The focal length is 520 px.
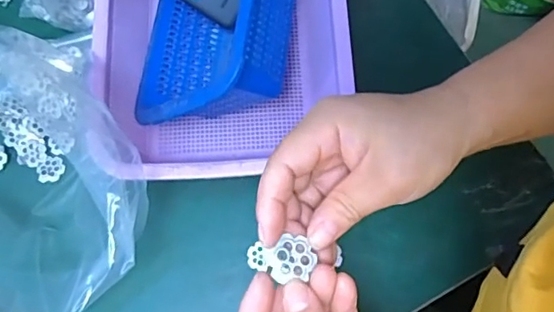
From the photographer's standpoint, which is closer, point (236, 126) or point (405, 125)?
point (405, 125)

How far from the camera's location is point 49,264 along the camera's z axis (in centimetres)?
44.5

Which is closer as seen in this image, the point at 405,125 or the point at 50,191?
the point at 405,125

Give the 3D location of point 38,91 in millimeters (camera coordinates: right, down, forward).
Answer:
(-238, -64, 523)

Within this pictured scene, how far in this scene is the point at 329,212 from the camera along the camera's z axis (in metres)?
0.268

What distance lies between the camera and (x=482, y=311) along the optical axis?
434mm

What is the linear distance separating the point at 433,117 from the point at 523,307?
0.370 feet

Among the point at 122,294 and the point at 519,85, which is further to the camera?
the point at 122,294

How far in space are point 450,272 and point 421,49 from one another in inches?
8.87

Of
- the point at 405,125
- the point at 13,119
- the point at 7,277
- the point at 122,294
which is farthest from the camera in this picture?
the point at 13,119

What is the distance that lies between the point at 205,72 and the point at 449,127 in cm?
31.9

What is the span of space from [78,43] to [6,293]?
9.97 inches

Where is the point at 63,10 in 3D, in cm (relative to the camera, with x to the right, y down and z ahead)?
(-21.4, -14.6, 52.6)

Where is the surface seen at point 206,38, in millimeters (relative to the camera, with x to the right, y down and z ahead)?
(-71, -120, 531)

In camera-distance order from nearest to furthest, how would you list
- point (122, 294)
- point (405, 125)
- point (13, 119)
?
1. point (405, 125)
2. point (122, 294)
3. point (13, 119)

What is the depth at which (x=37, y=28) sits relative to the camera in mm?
539

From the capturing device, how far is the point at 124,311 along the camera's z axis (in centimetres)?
46.4

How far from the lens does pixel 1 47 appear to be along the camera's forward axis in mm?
531

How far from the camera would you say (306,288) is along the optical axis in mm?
257

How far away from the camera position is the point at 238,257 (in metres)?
0.488

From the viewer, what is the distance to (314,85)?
0.491 m

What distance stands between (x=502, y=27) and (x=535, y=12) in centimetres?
8.0

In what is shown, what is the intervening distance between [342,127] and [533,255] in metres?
0.141
